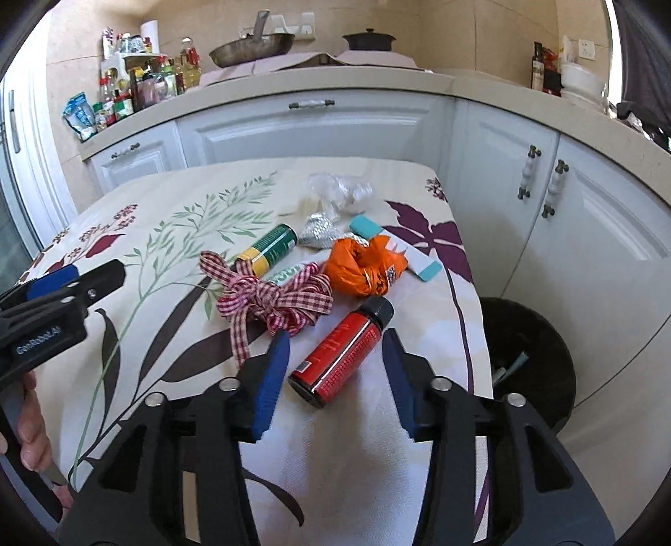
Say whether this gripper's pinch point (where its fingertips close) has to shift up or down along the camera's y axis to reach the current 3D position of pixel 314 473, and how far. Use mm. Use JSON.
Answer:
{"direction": "down", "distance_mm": 58}

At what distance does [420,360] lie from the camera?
0.09 metres

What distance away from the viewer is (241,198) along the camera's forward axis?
308 mm

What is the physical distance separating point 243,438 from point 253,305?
0.300 ft

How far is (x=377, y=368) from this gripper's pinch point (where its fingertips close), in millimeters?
29

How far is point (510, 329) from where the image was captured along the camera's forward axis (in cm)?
39.2

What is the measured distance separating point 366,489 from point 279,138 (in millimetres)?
732

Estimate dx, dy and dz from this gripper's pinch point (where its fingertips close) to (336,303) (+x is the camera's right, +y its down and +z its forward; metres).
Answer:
(-0.001, -0.015, 0.044)

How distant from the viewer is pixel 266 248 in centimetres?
19.0

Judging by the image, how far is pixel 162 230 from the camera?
0.27 metres

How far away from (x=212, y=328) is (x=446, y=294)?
165 millimetres

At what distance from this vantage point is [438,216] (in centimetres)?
25.5

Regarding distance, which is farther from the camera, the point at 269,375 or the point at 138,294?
the point at 138,294

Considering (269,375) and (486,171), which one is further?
(486,171)

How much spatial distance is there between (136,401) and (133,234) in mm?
250

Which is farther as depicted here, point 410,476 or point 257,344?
point 257,344

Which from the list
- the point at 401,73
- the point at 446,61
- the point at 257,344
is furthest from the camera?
the point at 446,61

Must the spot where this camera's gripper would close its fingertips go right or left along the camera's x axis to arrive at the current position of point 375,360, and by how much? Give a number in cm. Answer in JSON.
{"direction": "right", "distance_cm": 2.1}

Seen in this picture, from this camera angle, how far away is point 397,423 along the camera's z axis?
0.362ft

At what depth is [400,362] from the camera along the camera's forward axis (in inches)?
3.56

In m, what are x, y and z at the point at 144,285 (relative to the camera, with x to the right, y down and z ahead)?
(-0.179, 0.014, 0.193)

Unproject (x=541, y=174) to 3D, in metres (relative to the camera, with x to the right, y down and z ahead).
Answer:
(0.396, -0.187, 0.357)

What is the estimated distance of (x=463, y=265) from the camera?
19.6 cm

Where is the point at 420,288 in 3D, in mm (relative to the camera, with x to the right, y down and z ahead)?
(60, 13, 178)

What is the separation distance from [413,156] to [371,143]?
0.14 meters

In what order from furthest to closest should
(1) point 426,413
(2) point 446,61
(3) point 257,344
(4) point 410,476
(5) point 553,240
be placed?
(2) point 446,61 → (5) point 553,240 → (3) point 257,344 → (4) point 410,476 → (1) point 426,413

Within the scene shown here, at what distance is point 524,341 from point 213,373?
1.613 feet
